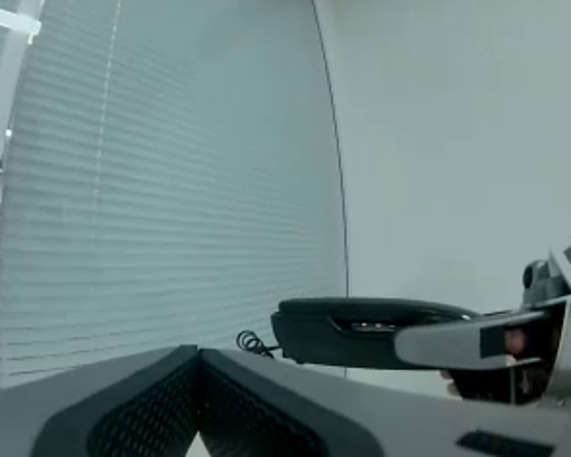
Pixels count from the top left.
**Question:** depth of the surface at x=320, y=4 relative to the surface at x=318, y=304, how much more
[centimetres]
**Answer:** 99.8

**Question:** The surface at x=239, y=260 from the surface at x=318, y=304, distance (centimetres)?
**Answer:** 39.9

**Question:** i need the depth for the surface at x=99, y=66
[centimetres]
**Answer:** 39.0

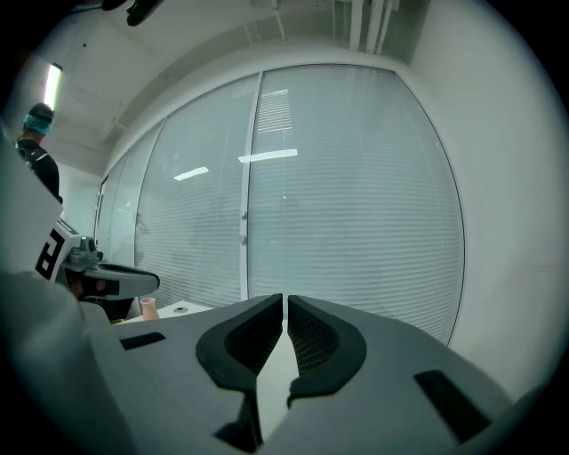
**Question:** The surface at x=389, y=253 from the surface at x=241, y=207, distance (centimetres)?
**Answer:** 62.8

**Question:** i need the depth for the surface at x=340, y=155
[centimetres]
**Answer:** 50.7

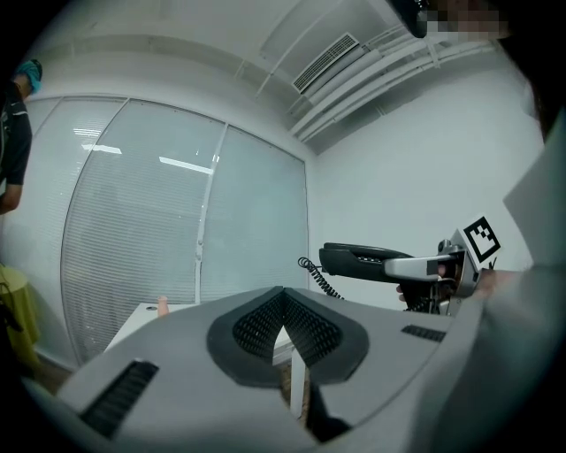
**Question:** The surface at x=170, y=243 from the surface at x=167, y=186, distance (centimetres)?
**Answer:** 38.6

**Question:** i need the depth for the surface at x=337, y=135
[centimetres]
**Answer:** 174.5

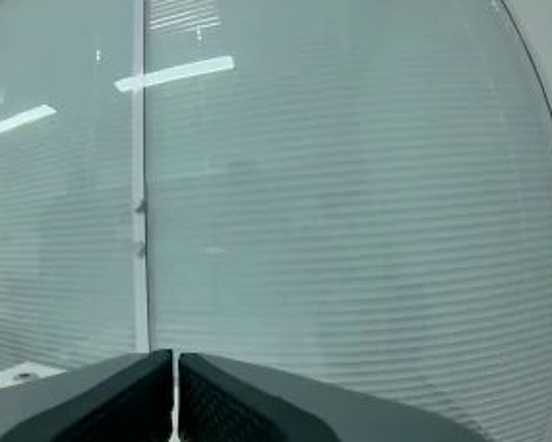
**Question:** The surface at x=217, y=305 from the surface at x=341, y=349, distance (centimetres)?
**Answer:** 27.3

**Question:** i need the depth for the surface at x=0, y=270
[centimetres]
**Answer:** 60.1

